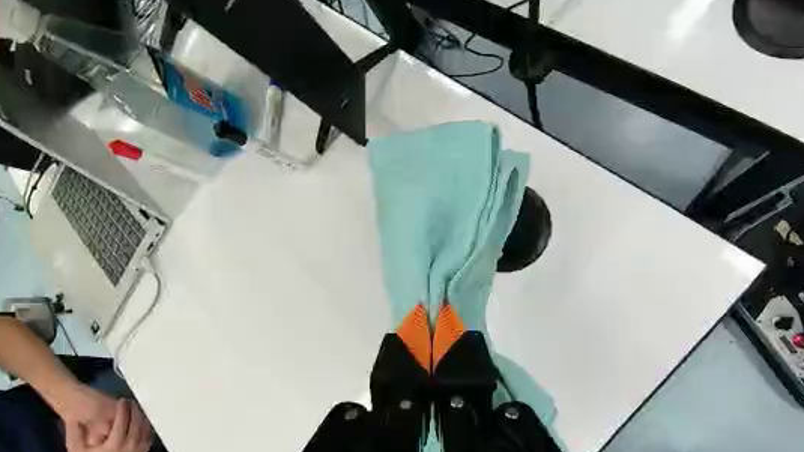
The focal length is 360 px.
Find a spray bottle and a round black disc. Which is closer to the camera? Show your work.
Spray bottle: pixel (136, 89), depth ≈ 38.3 cm
Round black disc: pixel (529, 233), depth ≈ 34.5 cm
Depths: 34.5 < 38.3
Closer: round black disc
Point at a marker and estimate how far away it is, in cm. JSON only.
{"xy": [271, 120], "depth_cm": 46.6}
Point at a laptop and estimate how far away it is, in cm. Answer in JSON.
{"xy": [96, 216], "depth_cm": 57.4}
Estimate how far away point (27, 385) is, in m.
0.801
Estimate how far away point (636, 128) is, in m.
1.051
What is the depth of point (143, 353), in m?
0.519
